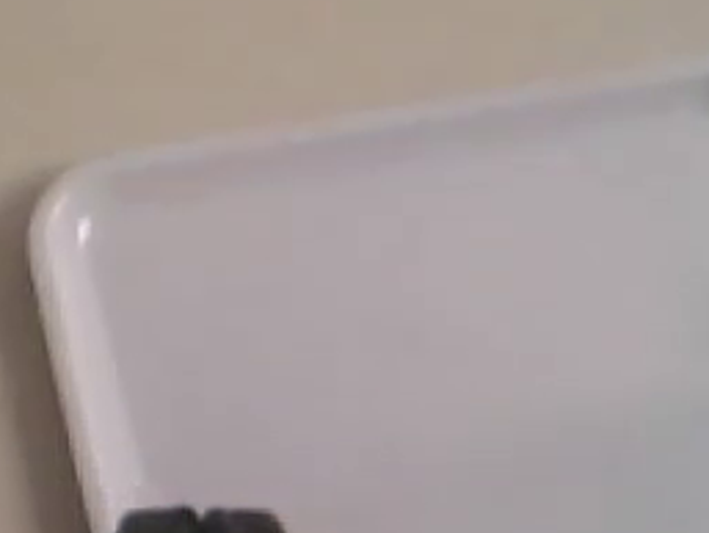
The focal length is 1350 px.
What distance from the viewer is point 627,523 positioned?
401 millimetres

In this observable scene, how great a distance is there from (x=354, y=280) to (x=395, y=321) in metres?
0.018

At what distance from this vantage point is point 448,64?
45.9cm

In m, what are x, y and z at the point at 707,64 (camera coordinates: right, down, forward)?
(0.117, -0.068, 0.472)

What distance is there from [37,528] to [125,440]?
34 mm

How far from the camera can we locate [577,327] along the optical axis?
0.425m

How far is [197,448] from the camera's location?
381 millimetres

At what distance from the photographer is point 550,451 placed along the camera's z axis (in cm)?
40.6

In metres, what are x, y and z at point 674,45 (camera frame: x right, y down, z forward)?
(0.109, -0.076, 0.483)

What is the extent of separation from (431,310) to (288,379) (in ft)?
0.167

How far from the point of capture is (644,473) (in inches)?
16.12

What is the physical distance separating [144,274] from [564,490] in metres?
0.136

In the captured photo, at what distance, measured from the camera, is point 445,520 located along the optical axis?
390mm

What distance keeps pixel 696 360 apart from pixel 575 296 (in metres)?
0.040

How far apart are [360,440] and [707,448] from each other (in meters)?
0.104

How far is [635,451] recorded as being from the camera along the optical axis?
0.412 metres

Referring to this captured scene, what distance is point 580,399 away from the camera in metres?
0.415

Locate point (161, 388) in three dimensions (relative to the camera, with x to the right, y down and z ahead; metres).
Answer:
(-0.055, 0.035, 0.386)
